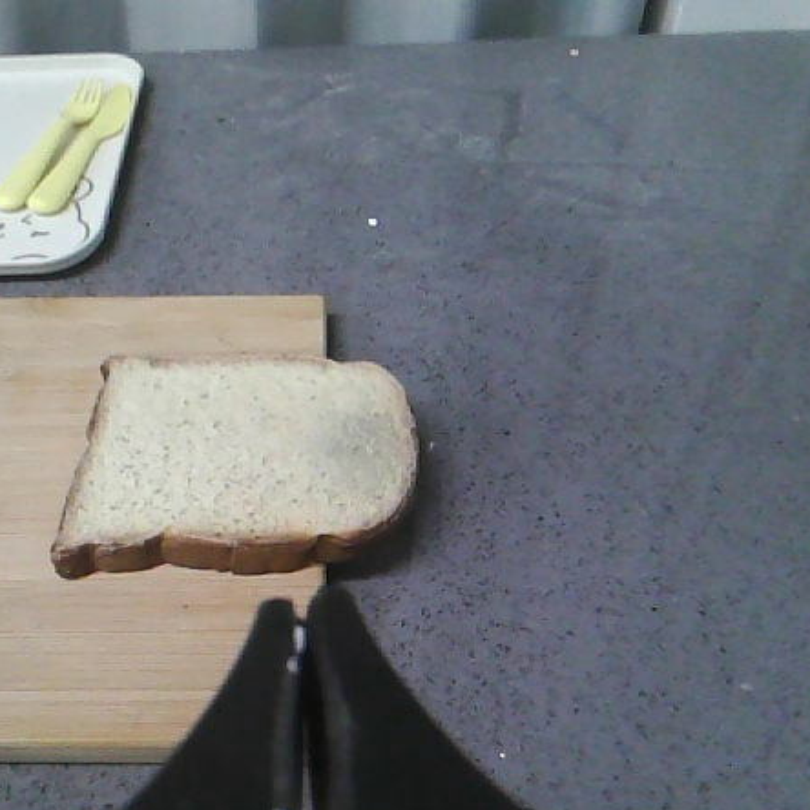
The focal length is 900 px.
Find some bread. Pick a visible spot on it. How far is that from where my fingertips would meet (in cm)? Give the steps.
Where the fingertips would meet: pixel (320, 663), depth ≈ 11.7 cm
Bread: pixel (227, 464), depth ≈ 36.2 cm
Forward = object depth - fingertip depth = 36.2 - 11.7 = 24.5 cm
Right of the fingertips ≈ -3.1 cm
Down from the fingertips ≈ -1.3 cm
Straight-line distance = √(forward² + right² + down²) = √(24.5² + (-3.1)² + (-1.3)²) = 24.7 cm
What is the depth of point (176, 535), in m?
0.34
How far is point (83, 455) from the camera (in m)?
0.37
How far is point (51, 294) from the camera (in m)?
0.50
